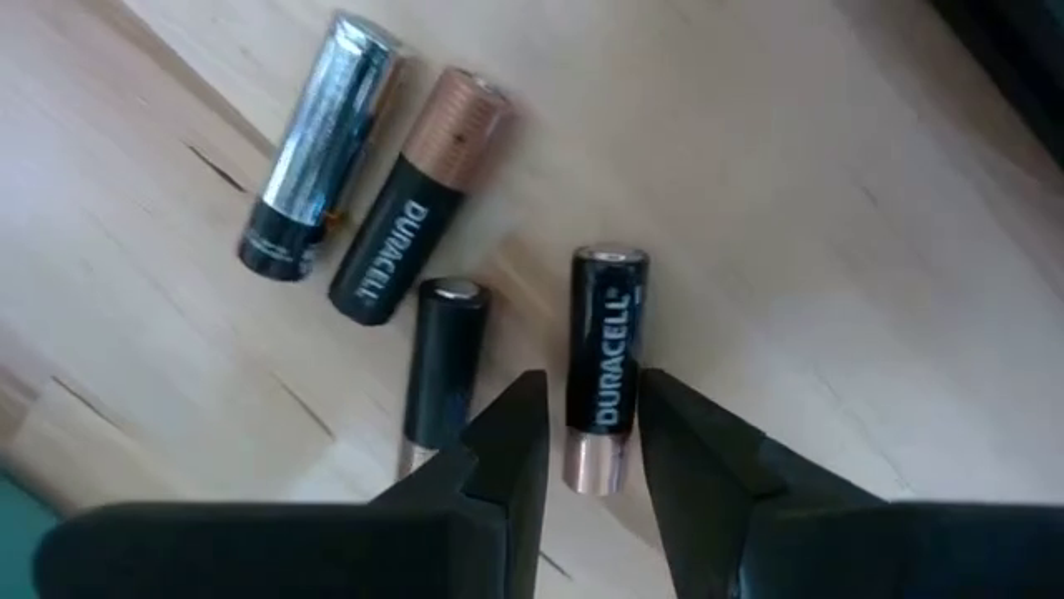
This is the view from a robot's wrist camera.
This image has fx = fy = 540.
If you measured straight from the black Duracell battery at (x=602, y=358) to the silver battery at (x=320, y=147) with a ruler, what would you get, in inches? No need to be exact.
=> 2 inches
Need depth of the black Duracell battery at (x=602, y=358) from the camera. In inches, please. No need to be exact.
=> 4 inches
